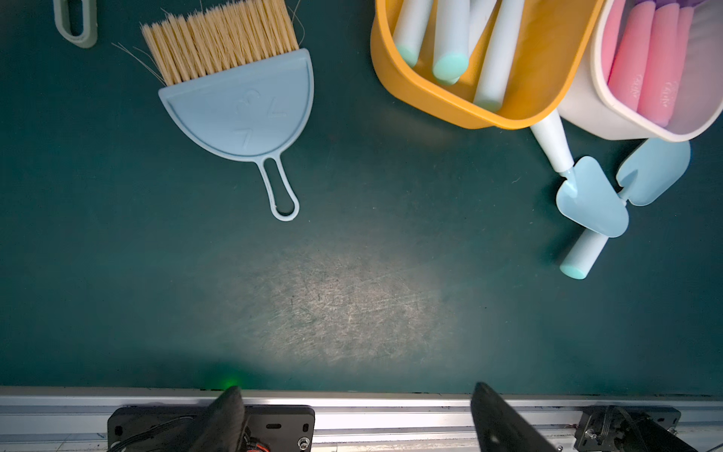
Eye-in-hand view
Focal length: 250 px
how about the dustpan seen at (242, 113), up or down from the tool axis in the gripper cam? up
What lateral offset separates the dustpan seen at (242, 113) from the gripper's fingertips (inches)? 3.8 left
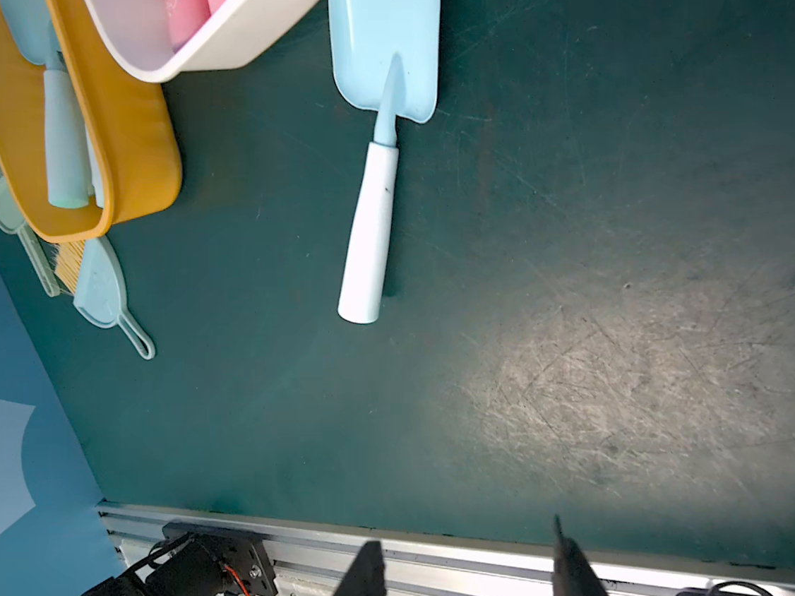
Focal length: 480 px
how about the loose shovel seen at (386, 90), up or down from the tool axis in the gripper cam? up
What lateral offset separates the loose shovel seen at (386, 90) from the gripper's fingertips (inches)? 1.6 left
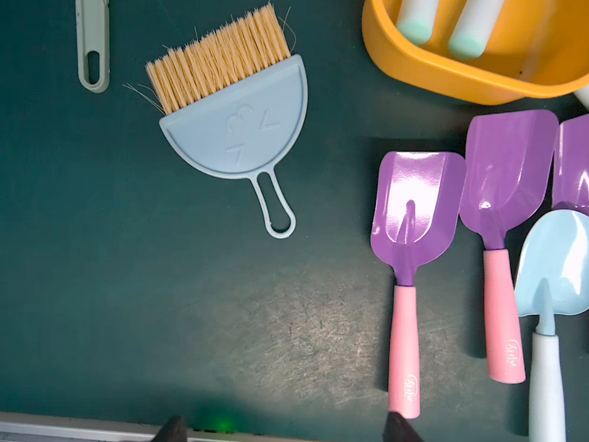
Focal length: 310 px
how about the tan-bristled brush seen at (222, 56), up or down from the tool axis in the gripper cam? up
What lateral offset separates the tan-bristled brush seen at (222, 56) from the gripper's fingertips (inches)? 1.9 left
